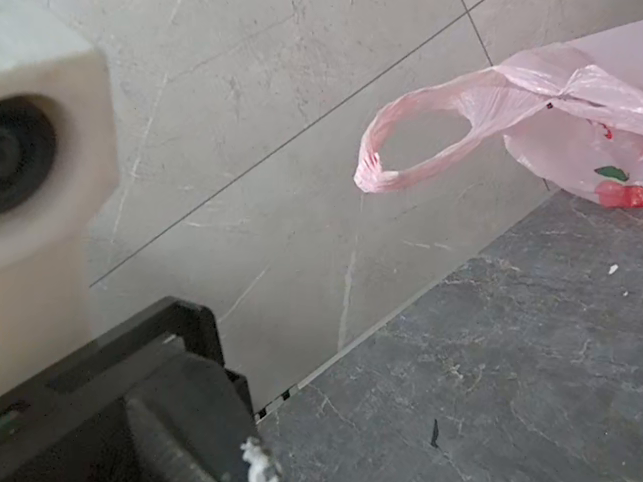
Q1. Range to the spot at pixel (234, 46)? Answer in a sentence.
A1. Along the camera's viewing axis, the spot at pixel (234, 46) is 64.1cm out.

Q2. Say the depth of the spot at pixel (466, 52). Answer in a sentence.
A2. The spot at pixel (466, 52) sits 68.9cm from the camera.

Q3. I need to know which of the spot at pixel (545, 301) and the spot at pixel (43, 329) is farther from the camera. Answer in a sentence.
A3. Of the pair the spot at pixel (545, 301) and the spot at pixel (43, 329), the one farther out is the spot at pixel (545, 301).

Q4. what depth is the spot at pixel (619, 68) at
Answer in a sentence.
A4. The camera depth at the spot at pixel (619, 68) is 56.8cm.

